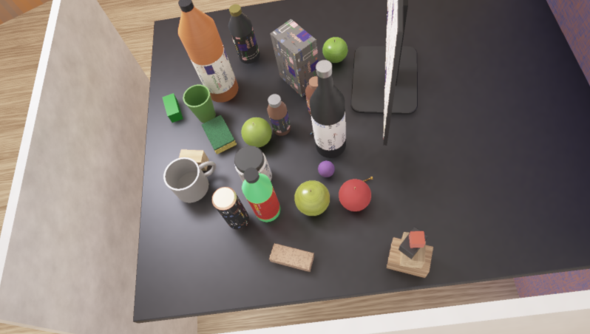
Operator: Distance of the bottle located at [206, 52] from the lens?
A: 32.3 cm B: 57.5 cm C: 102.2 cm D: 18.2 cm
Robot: C
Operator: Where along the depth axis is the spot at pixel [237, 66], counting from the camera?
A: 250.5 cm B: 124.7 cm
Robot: B
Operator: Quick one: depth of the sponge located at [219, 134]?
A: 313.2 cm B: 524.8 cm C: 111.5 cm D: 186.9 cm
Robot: C
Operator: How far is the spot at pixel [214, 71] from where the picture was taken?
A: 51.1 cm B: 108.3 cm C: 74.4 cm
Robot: B
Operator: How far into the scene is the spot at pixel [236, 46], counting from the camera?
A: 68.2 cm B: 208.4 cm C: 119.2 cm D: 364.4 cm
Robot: C
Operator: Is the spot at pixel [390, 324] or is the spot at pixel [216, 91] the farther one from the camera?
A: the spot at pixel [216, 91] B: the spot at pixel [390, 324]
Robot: A
